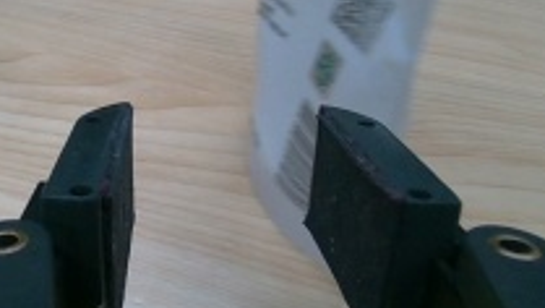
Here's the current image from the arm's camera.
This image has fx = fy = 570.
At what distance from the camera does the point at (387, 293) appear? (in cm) Close to 8.2 cm.
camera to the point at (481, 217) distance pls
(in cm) 20.3 cm, roughly.
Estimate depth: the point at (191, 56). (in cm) Looks like 26.4 cm.
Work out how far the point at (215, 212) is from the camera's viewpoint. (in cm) Roughly 19.0 cm from the viewpoint.
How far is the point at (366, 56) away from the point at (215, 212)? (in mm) roughly 79 mm
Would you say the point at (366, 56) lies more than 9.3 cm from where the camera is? Yes
